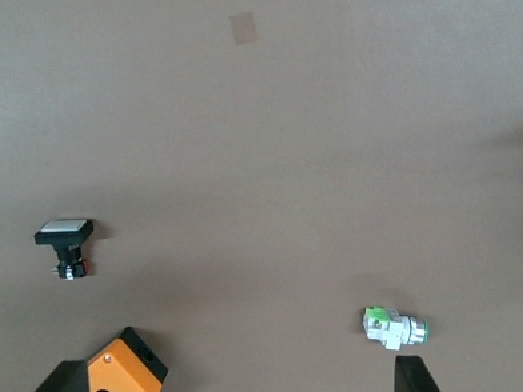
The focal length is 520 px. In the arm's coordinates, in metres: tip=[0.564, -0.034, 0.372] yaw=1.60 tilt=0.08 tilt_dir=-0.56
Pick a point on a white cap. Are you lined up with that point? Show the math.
White cap: pixel (66, 226)
Going straight down, the gripper lands at: (284, 178)
Offset right in the picture ~ -0.229 m
Offset up in the picture ~ -0.045 m
Picture right, in the arm's axes = (cos(yaw), sin(yaw)) = (cos(1.60), sin(1.60)) = (-0.029, 1.000)
Picture up, in the arm's axes = (-sin(yaw), cos(yaw)) = (-1.000, -0.029)
Move = offset right * picture right + offset up * picture up = -0.229 * (-0.029, 1.000) + (-0.045) * (-1.000, -0.029) = (0.052, -0.228) m
Goal = tip + move = (0.564, -0.034) + (0.052, -0.228) = (0.616, -0.262) m
Distance to move = sqrt(0.052**2 + (-0.228)**2) = 0.234 m
Lined up (within 0.02 m)? 0.234 >= 0.02, so no
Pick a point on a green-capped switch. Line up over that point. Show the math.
Green-capped switch: pixel (394, 327)
Going straight down, the gripper lands at: (284, 178)
Offset right in the picture ~ 0.111 m
Offset up in the picture ~ -0.151 m
Picture right, in the arm's axes = (cos(yaw), sin(yaw)) = (cos(1.60), sin(1.60)) = (-0.029, 1.000)
Picture up, in the arm's axes = (-sin(yaw), cos(yaw)) = (-1.000, -0.029)
Move = offset right * picture right + offset up * picture up = 0.111 * (-0.029, 1.000) + (-0.151) * (-1.000, -0.029) = (0.148, 0.115) m
Goal = tip + move = (0.564, -0.034) + (0.148, 0.115) = (0.712, 0.081) m
Distance to move = sqrt(0.148**2 + 0.115**2) = 0.187 m
Lined up before moving (within 0.02 m)? 0.187 >= 0.02, so no
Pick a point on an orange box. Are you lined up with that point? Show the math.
Orange box: pixel (120, 384)
Going straight down, the gripper lands at: (284, 178)
Offset right in the picture ~ -0.165 m
Offset up in the picture ~ -0.195 m
Picture right, in the arm's axes = (cos(yaw), sin(yaw)) = (cos(1.60), sin(1.60)) = (-0.029, 1.000)
Picture up, in the arm's axes = (-sin(yaw), cos(yaw)) = (-1.000, -0.029)
Move = offset right * picture right + offset up * picture up = -0.165 * (-0.029, 1.000) + (-0.195) * (-1.000, -0.029) = (0.200, -0.159) m
Goal = tip + move = (0.564, -0.034) + (0.200, -0.159) = (0.764, -0.193) m
Distance to move = sqrt(0.200**2 + (-0.159)**2) = 0.256 m
Lined up (within 0.02 m)? 0.256 >= 0.02, so no
